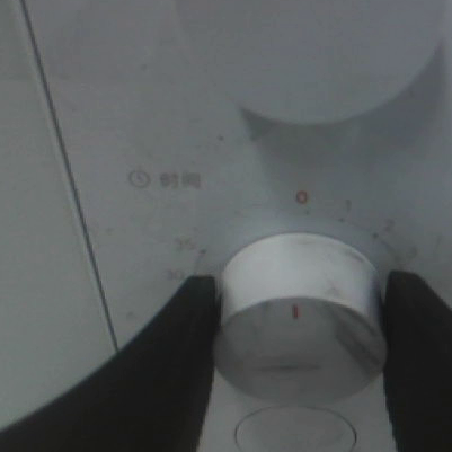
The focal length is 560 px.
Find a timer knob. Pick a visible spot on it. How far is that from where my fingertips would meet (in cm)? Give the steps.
Where the fingertips would meet: at (298, 315), depth ≈ 12.0 cm
Timer knob: at (298, 320), depth ≈ 10.9 cm
Ahead = object depth − fingertip depth = 10.9 − 12.0 = -1.1 cm
Right of the fingertips ≈ 0.0 cm
Down from the fingertips ≈ -0.2 cm
Total distance = √(ahead² + right² + down²) = √((-1.1)² + 0.0² + (-0.2)²) = 1.1 cm
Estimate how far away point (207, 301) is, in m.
0.105
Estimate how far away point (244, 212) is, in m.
0.116
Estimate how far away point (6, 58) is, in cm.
9.7
